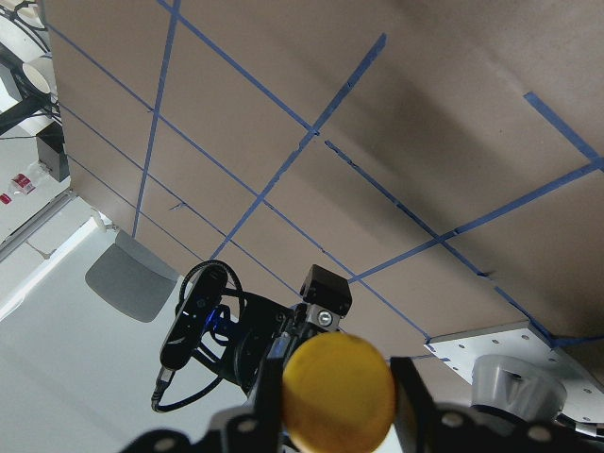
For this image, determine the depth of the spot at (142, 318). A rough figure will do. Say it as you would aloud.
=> two hundred fourteen centimetres
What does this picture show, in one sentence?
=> It shows a robot gripper with a round orange object in front of a brown surface marked with a grid of blue tape.
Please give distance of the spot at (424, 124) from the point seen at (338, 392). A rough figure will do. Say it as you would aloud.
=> forty-two centimetres
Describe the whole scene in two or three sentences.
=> A tilted view from a robot's wrist shows a brown work surface marked into a grid with strips of blue tape. A round orange object is close to the camera at the bottom, with black robot parts and a camera with cables near it. A grey chair back and a bottle with a red label are visible off to the left, and part of a robot's base on a pale metal plate is at the lower right.
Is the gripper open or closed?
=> It looks closed around the round orange object.
